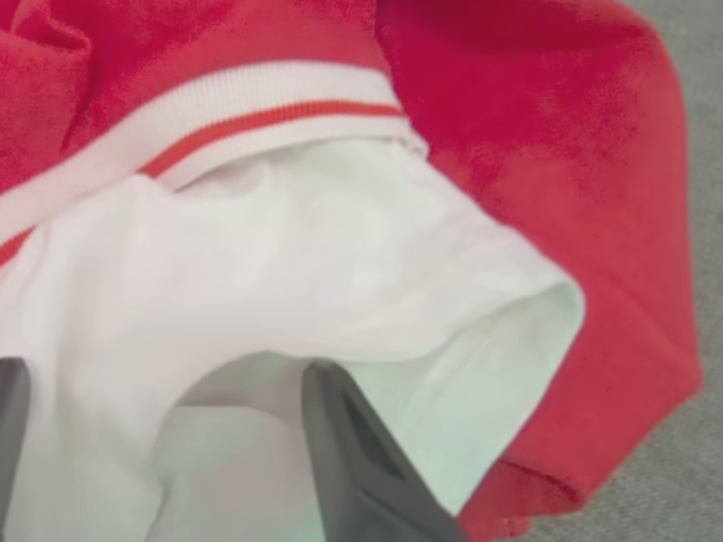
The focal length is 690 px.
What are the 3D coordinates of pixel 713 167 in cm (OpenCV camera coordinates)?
(9.1, -2.8, 21.8)

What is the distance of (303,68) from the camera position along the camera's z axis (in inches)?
4.72

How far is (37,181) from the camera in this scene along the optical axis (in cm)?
11.0

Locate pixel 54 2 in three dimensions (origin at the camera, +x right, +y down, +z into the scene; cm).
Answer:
(-5.4, -4.9, 11.5)

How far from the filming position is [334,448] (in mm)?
90

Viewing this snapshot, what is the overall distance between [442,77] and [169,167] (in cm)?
6.7

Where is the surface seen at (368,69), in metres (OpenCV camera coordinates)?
(0.001, -0.035, 0.125)

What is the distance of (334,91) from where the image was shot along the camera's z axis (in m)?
0.120

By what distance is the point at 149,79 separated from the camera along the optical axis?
0.383ft

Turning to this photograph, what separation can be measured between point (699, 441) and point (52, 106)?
14.7 cm

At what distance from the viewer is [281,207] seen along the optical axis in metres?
0.115

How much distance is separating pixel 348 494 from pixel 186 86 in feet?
0.233

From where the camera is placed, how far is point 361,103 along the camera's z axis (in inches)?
4.77

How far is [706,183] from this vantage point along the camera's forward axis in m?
0.214

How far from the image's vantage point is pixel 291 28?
0.403 feet
